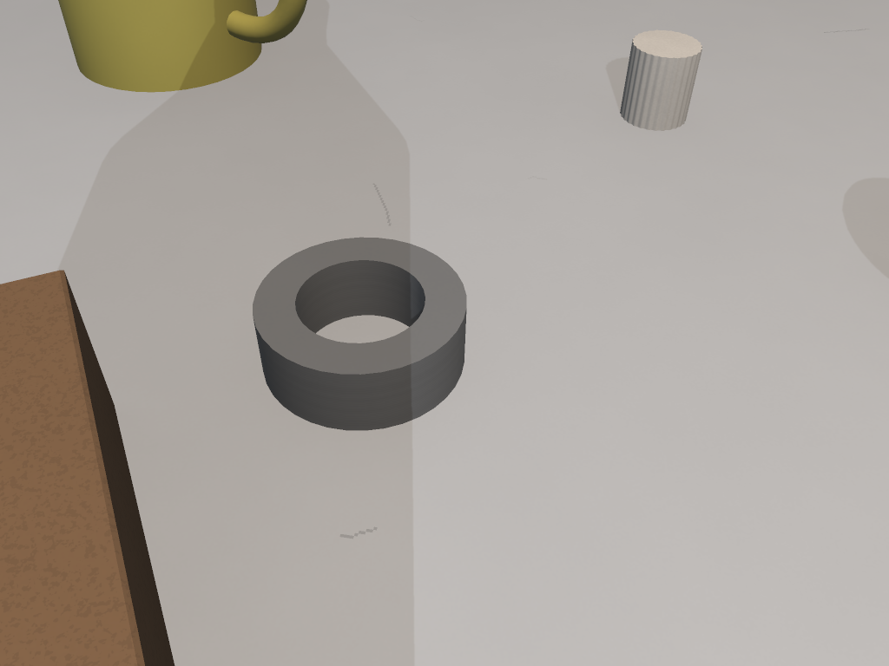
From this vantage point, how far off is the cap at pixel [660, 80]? 29.5 centimetres
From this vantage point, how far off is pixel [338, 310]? 22.3 centimetres
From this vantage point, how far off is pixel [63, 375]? 14.8 centimetres
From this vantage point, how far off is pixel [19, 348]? 15.3 centimetres
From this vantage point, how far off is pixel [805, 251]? 25.2 centimetres
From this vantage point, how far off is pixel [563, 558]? 17.1 centimetres
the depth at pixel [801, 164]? 29.2 centimetres
